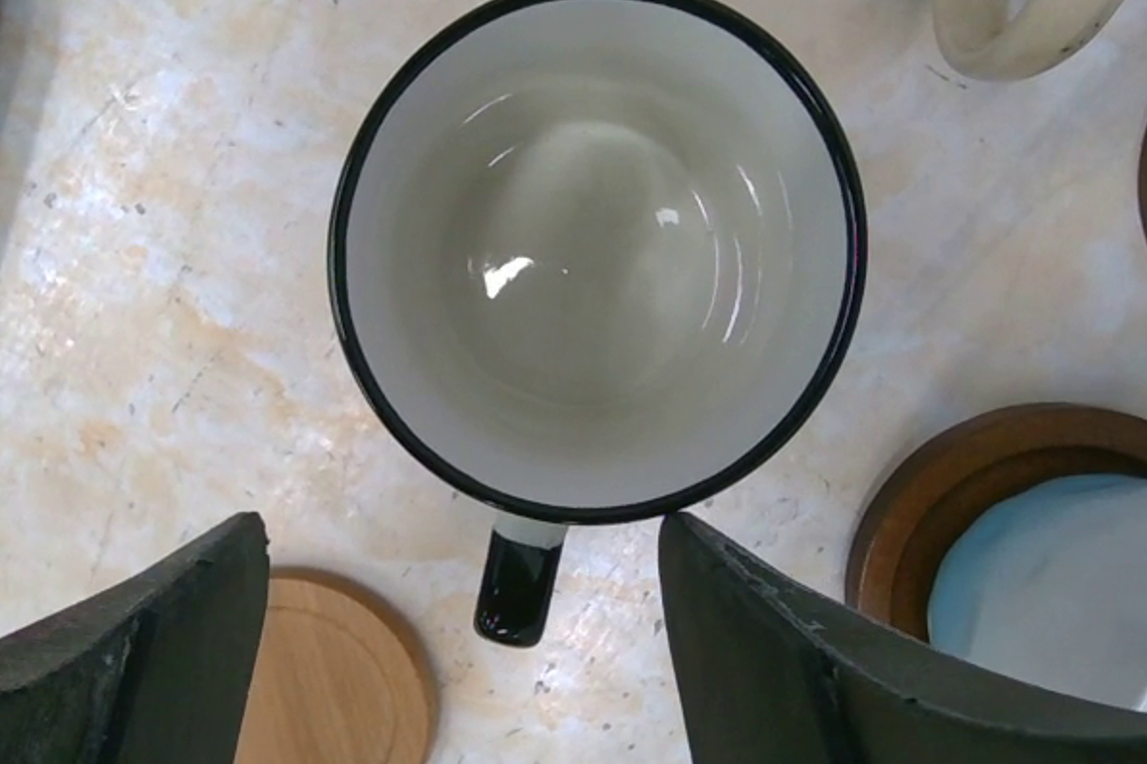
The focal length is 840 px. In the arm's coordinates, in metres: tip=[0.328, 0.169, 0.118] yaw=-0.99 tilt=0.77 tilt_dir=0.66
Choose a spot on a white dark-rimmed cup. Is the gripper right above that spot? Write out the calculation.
White dark-rimmed cup: pixel (595, 247)
Spot straight below the gripper: (493, 451)
Error right in the picture ~ 0.028 m
Error up in the picture ~ 0.059 m
Picture right, in the arm's axes = (cos(yaw), sin(yaw)) = (cos(-0.99), sin(-0.99)) = (0.549, -0.836)
Picture up, in the arm's axes = (-sin(yaw), cos(yaw)) = (0.836, 0.549)
Move = error right * picture right + error up * picture up = 0.028 * (0.549, -0.836) + 0.059 * (0.836, 0.549) = (0.065, 0.009) m
Goal = tip + move = (0.328, 0.169) + (0.065, 0.009) = (0.393, 0.178) m
Distance to move = sqrt(0.065**2 + 0.009**2) = 0.066 m
Lined up (within 0.02 m)? 0.066 >= 0.02, so no
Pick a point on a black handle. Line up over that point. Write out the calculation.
Black handle: pixel (522, 564)
Spot straight below the gripper: (493, 451)
Error right in the picture ~ 0.010 m
Error up in the picture ~ -0.008 m
Picture right, in the arm's axes = (cos(yaw), sin(yaw)) = (cos(-0.99), sin(-0.99)) = (0.549, -0.836)
Picture up, in the arm's axes = (-sin(yaw), cos(yaw)) = (0.836, 0.549)
Move = error right * picture right + error up * picture up = 0.010 * (0.549, -0.836) + (-0.008) * (0.836, 0.549) = (-0.001, -0.013) m
Goal = tip + move = (0.328, 0.169) + (-0.001, -0.013) = (0.327, 0.156) m
Distance to move = sqrt((-0.001)**2 + (-0.013)**2) = 0.013 m
Lined up before moving (within 0.02 m)? 0.013 < 0.02, so yes
